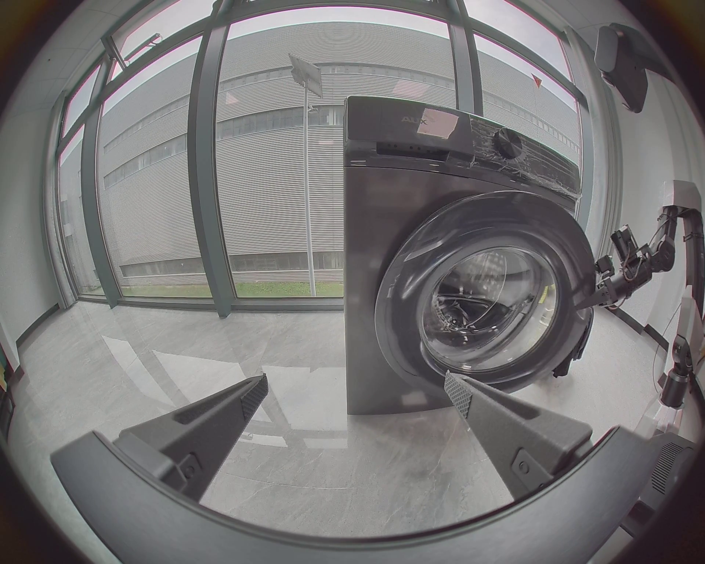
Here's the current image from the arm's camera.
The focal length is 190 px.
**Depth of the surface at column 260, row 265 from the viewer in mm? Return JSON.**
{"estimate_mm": 1114}

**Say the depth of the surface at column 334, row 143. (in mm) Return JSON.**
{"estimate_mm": 844}

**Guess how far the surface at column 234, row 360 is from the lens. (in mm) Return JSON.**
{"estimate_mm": 778}

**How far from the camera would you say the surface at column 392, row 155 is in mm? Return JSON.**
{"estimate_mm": 262}

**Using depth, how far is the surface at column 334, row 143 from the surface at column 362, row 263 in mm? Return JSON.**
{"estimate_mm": 850}

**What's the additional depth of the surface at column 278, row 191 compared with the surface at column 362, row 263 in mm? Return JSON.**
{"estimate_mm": 598}

